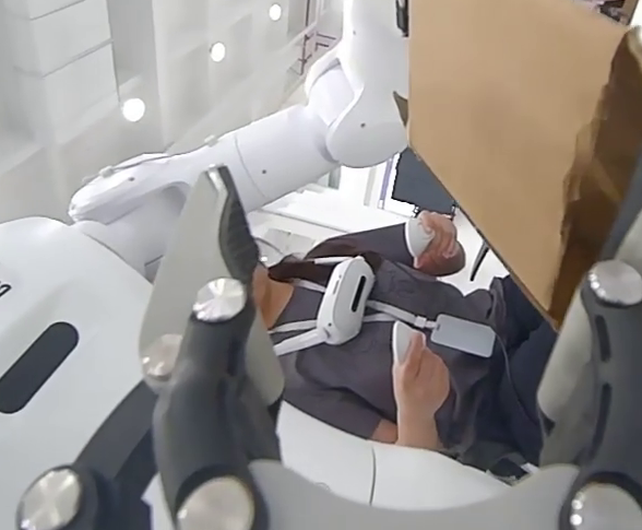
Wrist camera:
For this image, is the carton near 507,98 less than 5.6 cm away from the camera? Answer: Nope.
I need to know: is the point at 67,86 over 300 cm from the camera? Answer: Yep.
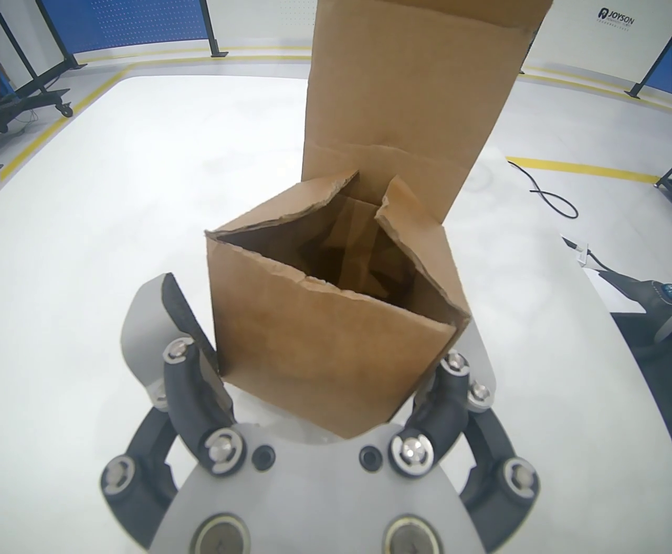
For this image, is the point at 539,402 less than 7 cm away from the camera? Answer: Nope.
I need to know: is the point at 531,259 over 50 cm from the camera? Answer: Nope.
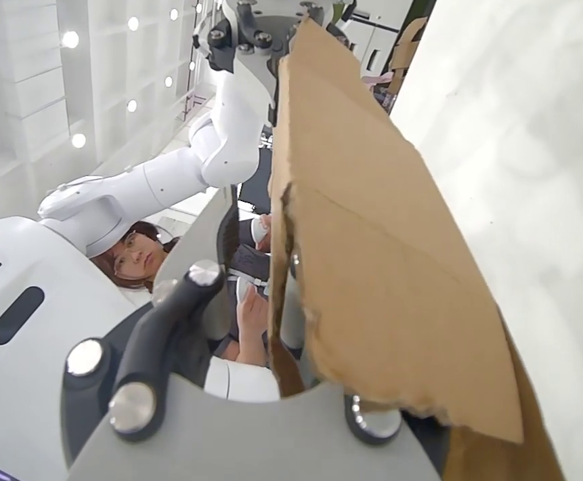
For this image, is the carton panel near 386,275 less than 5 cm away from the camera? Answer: Nope.
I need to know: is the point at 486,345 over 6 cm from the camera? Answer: Yep.
